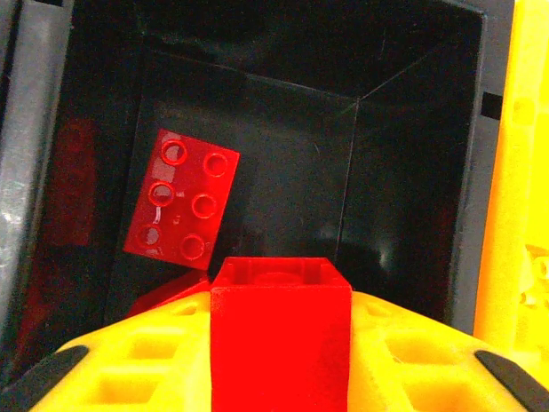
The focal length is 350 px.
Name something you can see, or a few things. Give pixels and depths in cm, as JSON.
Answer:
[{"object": "flat red lego", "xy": [182, 208], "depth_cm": 13.1}]

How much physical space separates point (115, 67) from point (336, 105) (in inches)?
3.90

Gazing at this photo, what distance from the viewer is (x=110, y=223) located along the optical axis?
0.427ft

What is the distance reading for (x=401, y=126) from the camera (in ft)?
0.418

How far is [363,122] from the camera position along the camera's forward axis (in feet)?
0.527

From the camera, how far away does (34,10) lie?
2.80 inches

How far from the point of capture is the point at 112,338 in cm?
6.8

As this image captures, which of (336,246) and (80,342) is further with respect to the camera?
(336,246)

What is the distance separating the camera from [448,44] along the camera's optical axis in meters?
0.106

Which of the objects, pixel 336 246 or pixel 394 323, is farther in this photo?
pixel 336 246

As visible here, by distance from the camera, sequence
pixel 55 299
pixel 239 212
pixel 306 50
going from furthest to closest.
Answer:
1. pixel 239 212
2. pixel 306 50
3. pixel 55 299

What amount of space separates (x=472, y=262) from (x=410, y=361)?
1.47 inches

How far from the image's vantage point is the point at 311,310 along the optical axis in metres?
0.072

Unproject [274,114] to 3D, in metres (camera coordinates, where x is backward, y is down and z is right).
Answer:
(-0.160, -0.042, 0.000)

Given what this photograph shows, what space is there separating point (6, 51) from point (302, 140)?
0.115 metres

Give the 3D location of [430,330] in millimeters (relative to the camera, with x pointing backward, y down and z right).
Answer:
(-70, 25, 32)

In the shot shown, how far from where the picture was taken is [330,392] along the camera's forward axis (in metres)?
0.073
